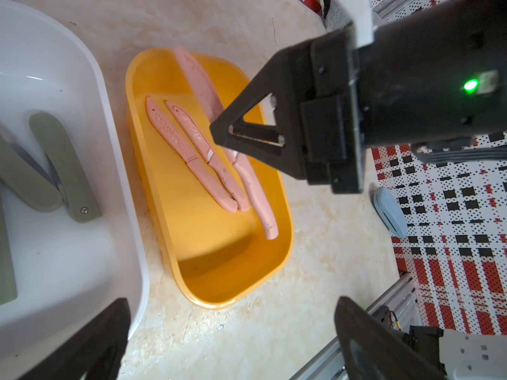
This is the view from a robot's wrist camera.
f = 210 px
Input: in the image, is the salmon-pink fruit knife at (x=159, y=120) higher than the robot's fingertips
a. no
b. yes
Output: b.
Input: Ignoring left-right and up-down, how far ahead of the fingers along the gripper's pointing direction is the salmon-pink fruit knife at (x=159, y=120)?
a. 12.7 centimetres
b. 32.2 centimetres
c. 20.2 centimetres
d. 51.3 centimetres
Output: c.
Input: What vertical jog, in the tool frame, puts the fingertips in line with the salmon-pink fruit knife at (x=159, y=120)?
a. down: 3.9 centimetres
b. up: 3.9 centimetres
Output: b.
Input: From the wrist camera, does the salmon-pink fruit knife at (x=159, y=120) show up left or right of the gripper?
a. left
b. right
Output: a.
